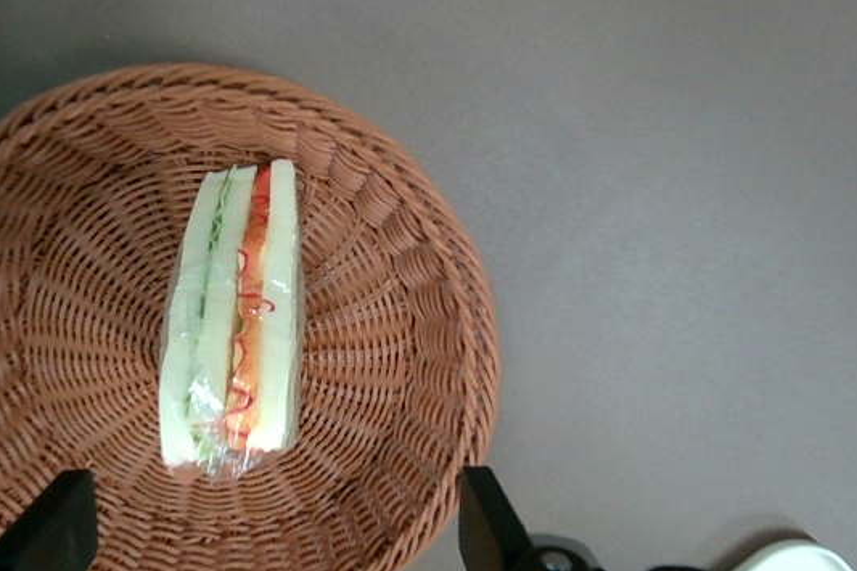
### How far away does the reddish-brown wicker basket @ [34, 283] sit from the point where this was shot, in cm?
It's about 33.4 centimeters away.

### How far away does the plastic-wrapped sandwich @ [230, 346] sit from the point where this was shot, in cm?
It's about 24.3 centimeters away.

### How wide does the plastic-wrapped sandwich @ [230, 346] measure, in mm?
Maybe 54 millimeters.

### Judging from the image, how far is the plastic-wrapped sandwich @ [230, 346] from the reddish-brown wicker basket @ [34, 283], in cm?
They're about 15.6 centimeters apart.

